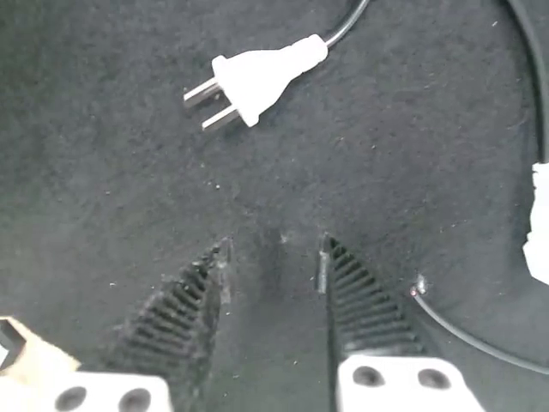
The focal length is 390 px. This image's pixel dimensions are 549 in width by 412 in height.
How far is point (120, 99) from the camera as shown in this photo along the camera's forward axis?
13.9 centimetres

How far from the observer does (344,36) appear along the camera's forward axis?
0.486 feet

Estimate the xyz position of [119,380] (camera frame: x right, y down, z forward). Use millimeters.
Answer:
(-28, 34, 74)

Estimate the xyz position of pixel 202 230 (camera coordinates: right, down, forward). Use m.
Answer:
(-0.028, 0.013, 0.160)

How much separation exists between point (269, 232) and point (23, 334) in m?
0.11

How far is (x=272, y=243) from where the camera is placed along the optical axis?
0.552 ft

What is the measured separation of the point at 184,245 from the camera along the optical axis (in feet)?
0.53

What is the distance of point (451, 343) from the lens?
0.21 m

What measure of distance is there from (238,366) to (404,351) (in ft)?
0.38

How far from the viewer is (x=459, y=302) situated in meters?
0.20

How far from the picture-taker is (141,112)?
0.14m

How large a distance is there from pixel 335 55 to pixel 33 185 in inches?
4.81

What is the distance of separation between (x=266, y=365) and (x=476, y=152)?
13.8cm

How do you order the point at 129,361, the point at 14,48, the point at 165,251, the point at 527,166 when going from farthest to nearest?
the point at 527,166, the point at 165,251, the point at 14,48, the point at 129,361

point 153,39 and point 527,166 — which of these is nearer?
point 153,39

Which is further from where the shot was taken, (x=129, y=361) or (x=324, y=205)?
(x=324, y=205)

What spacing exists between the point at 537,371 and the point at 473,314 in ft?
0.23

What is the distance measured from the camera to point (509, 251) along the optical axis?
7.73 inches

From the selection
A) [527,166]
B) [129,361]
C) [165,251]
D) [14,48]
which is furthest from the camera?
[527,166]

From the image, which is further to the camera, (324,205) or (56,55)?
(324,205)

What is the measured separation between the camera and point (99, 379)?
0.07 meters

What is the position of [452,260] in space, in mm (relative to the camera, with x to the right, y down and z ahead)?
(89, 29, 190)

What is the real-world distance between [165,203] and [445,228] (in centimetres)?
12.8
